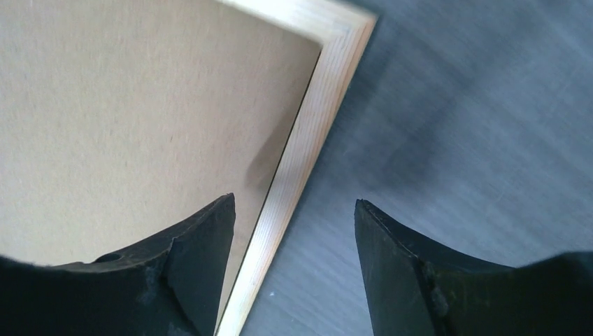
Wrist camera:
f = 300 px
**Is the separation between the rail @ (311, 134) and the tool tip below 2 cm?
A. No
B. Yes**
A. No

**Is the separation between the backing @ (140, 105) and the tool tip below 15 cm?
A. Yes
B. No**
A. Yes

